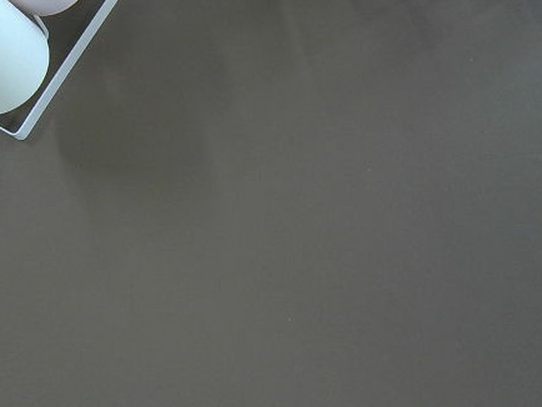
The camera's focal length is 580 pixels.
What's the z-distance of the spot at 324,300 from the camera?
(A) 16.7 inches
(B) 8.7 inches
(A) 16.7 inches
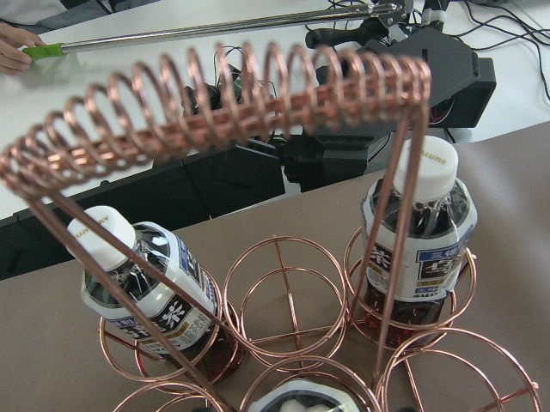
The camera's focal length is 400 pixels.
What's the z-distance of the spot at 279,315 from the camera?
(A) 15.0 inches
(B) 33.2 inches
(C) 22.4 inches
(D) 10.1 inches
(A) 15.0 inches
